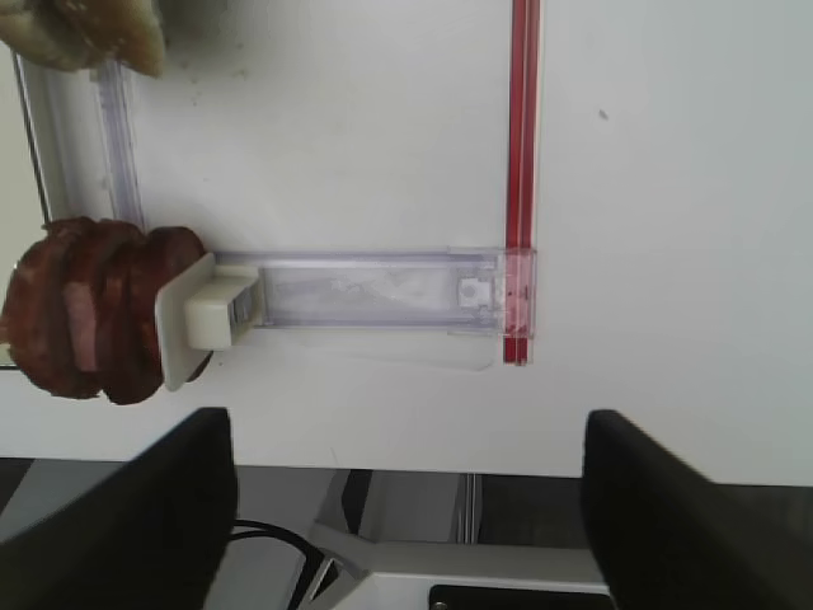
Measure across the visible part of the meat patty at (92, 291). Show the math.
Real size ≈ 4.9 cm
Edge pixels: (72, 348), (117, 221)
Size in pixels = √((117 - 72)² + (348 - 221)²) = 135 px
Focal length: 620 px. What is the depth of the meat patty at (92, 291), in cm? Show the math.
Depth = focal length × real size / size in pixels = 620 × 4.9 / 135 = 22.5 cm
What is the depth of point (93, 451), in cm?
30.7
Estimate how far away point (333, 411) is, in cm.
28.7
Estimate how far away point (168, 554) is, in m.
0.09
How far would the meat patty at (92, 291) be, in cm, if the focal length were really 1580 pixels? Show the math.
Depth = focal length × real size / size in pixels = 1580 × 4.9 / 135 = 57.3 cm
